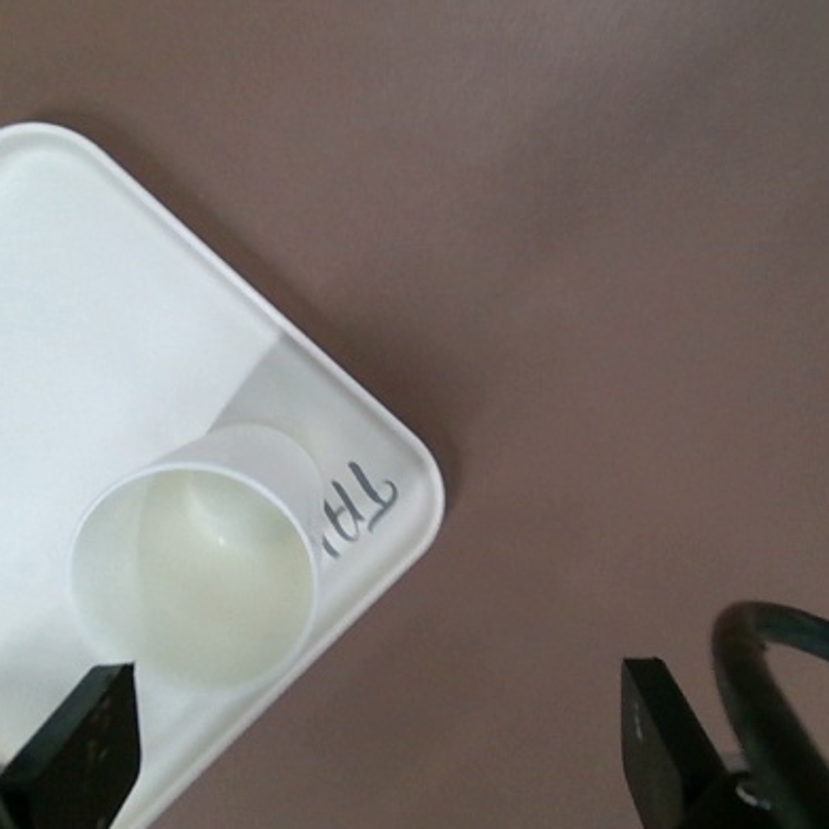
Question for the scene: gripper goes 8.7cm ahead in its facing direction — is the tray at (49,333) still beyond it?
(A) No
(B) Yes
(B)
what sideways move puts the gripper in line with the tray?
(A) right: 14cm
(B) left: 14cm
(B)
